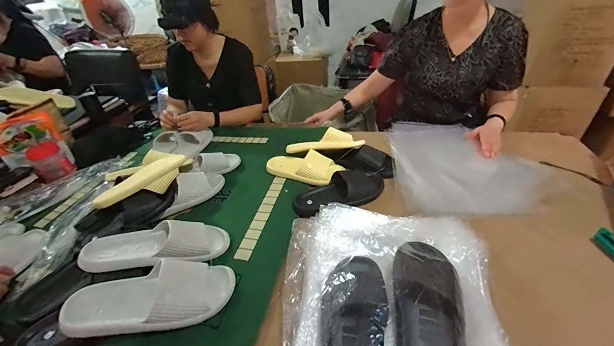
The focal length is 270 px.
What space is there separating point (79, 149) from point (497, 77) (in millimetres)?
1482

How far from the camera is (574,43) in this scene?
1.268 metres

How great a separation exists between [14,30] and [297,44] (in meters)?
1.653

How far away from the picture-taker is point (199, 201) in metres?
0.787

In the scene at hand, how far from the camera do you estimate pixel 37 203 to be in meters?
0.820

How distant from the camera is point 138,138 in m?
1.100

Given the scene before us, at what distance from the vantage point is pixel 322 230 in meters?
0.591

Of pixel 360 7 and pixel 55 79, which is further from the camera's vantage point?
pixel 360 7

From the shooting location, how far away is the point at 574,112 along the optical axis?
138.2 cm

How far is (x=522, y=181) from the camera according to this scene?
0.684 metres

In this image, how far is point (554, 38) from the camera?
130.0cm

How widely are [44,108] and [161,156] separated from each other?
0.440 metres

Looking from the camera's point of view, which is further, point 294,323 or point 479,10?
point 479,10

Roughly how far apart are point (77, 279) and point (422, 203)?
803 mm

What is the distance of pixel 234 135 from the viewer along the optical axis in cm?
110.2

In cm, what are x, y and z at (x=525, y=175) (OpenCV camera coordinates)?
(55.4, 0.6, 69.5)

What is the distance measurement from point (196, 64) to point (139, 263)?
0.838m

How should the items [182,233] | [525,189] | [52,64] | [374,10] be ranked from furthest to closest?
1. [374,10]
2. [52,64]
3. [525,189]
4. [182,233]

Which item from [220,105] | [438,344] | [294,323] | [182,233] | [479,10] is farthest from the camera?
[220,105]

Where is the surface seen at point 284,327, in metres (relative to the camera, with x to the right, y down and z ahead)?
(-0.042, 0.282, 0.504)

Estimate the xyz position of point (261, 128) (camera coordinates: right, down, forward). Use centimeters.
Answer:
(-18.8, -18.1, 112.9)

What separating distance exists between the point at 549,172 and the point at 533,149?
0.711 feet

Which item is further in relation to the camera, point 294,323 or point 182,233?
point 182,233
